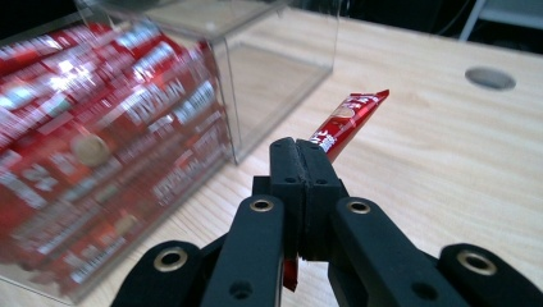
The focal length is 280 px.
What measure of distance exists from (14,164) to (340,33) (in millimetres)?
414

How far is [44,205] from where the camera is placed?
128 millimetres

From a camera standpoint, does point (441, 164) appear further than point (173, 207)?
Yes

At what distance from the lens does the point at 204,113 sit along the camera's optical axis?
193 millimetres

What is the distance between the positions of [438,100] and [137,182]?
29.6 centimetres

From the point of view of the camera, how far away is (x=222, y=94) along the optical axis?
188 mm

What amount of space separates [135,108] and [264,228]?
0.119m

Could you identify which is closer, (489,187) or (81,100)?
(81,100)

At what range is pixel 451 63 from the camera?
1.136 feet

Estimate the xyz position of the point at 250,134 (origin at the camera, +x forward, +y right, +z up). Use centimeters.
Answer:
(23.8, -1.8, 1.6)

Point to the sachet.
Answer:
(348, 120)

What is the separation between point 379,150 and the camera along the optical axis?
0.247 m

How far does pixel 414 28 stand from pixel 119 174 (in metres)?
1.792

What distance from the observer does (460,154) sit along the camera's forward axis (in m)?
0.239

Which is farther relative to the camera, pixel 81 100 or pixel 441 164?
pixel 441 164

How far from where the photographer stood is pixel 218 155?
0.228 metres

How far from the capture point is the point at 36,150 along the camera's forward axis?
4.79 inches

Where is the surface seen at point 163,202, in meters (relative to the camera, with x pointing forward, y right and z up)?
(0.194, -0.075, -0.035)
